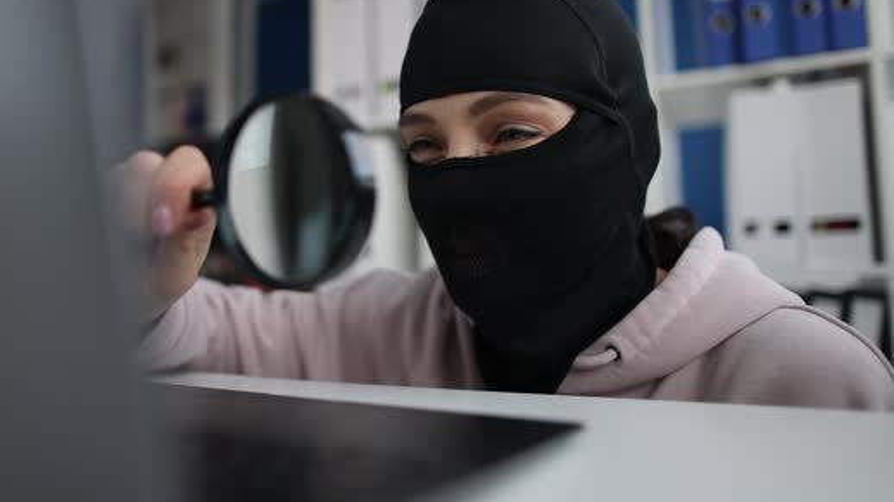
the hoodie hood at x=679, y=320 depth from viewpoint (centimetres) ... 75.7
